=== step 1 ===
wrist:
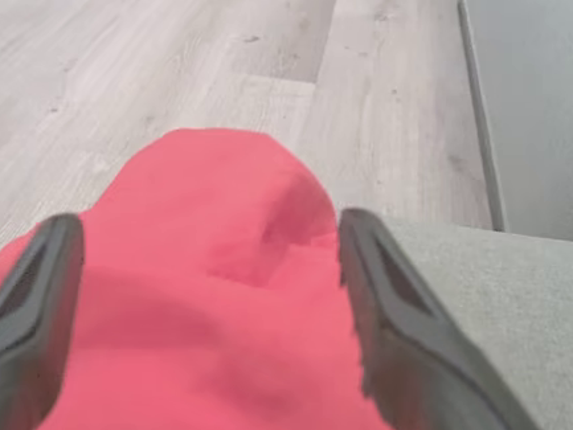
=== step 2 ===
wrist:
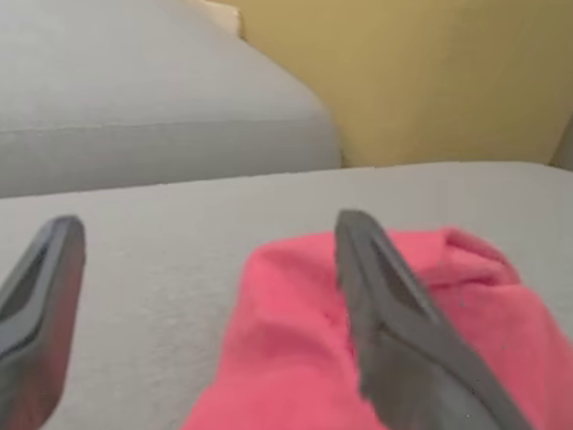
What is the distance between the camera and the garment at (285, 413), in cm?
It's about 18.1 cm away.
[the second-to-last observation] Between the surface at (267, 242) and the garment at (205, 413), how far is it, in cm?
It comes to 5.7 cm.
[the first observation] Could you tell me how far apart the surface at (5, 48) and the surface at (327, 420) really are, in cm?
128.2 cm
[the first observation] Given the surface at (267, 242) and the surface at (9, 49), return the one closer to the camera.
It looks like the surface at (267, 242) is nearer.
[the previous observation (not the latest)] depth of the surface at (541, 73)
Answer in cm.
It's roughly 72.2 cm from the lens.
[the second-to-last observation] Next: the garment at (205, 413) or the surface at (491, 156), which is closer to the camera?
It's the garment at (205, 413).
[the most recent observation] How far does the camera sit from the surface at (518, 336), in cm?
Its depth is about 20.2 cm.
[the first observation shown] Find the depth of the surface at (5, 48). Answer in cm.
Looks like 120.9 cm.
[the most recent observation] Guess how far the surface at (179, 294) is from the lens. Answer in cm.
The camera is 33.1 cm from the surface at (179, 294).
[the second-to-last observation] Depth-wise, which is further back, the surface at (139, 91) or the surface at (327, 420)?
The surface at (139, 91).
